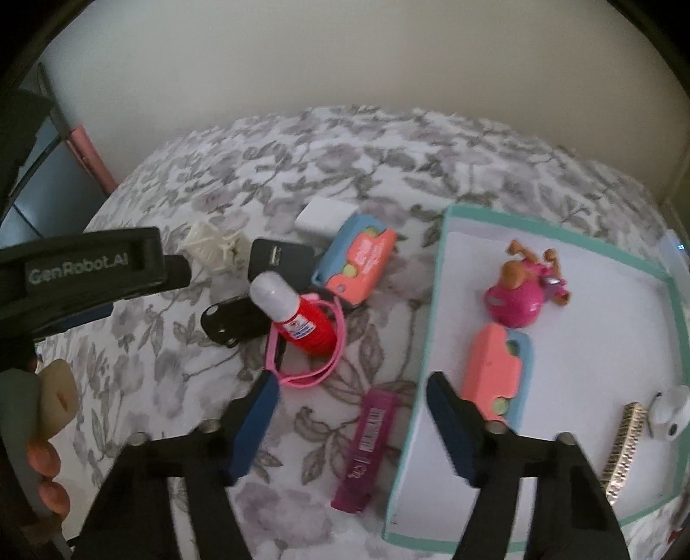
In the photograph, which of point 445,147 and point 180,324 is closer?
point 180,324

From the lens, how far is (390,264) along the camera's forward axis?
0.21 m

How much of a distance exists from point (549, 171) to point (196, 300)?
447 millimetres

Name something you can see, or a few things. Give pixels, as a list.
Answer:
- teal-rimmed tray (436, 301)

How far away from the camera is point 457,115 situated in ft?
1.09

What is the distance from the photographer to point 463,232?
8.17 inches

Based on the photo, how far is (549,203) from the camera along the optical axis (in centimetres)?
21.5

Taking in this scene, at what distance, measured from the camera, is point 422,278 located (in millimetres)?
200

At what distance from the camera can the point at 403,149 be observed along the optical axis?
290 millimetres

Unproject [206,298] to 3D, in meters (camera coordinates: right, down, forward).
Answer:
(-0.136, -0.005, 0.226)

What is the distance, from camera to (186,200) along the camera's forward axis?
328 mm

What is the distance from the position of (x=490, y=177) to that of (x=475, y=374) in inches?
8.87

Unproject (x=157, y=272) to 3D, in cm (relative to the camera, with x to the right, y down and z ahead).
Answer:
(-6.3, -1.0, 7.0)

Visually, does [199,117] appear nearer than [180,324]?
No

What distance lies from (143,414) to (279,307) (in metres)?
0.19

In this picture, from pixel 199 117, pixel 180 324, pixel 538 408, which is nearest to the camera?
pixel 538 408

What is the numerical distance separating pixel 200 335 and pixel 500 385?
0.766 feet

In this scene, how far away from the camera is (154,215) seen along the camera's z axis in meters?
0.34
